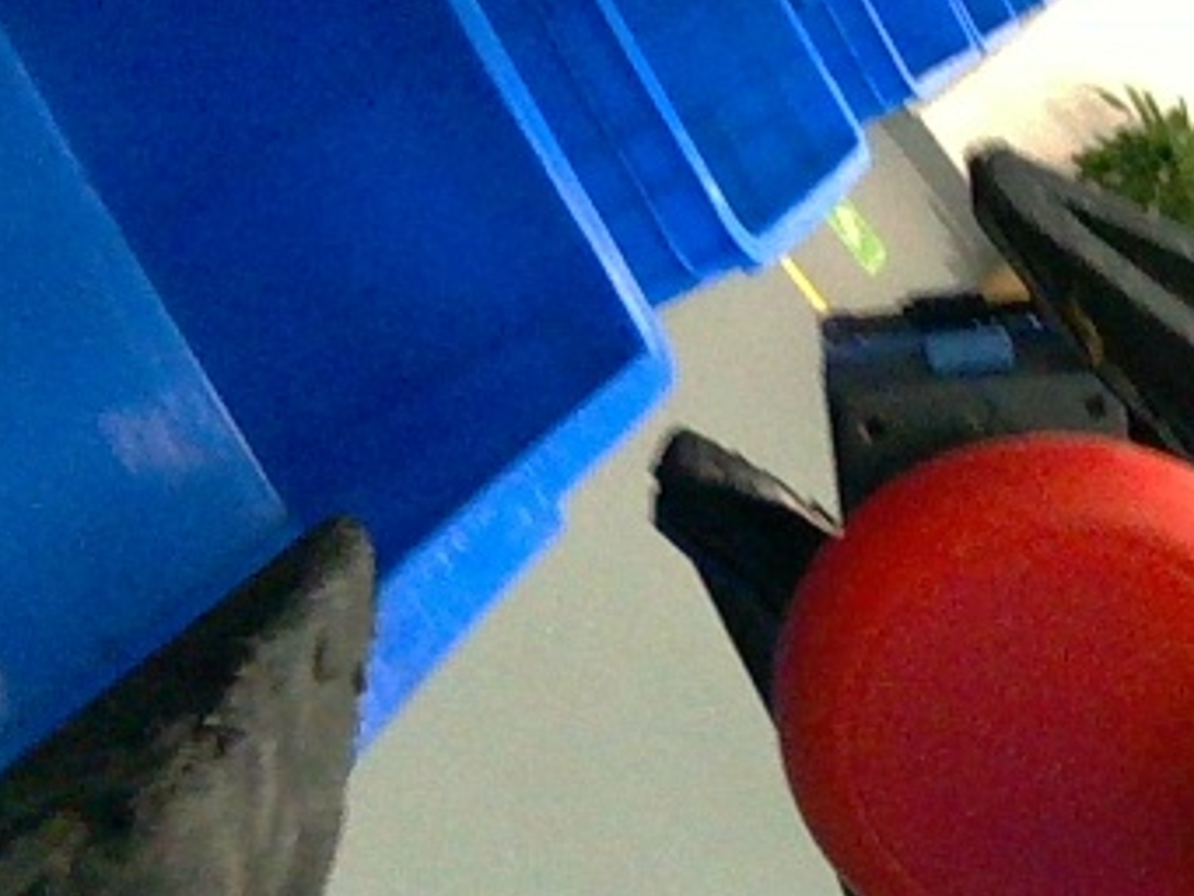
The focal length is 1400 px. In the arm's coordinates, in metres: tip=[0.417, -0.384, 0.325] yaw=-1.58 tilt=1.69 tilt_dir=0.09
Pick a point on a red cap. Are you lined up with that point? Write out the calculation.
Red cap: pixel (1059, 705)
Going straight down, the gripper lands at: (830, 563)
Offset right in the picture: about 0.013 m
Offset up in the picture: about -0.012 m
Picture right, in the arm's axes = (cos(yaw), sin(yaw)) = (cos(-1.58), sin(-1.58)) = (-0.009, -1.000)
Picture up, in the arm's axes = (-sin(yaw), cos(yaw)) = (1.000, -0.009)
Move = offset right * picture right + offset up * picture up = 0.013 * (-0.009, -1.000) + (-0.012) * (1.000, -0.009) = (-0.012, -0.013) m
Target = tip + move = (0.417, -0.384) + (-0.012, -0.013) = (0.405, -0.397) m
Length of the move = sqrt((-0.012)^2 + (-0.013)^2) = 0.018 m
Lined up (within 0.02 m)? 0.018 < 0.02, so yes
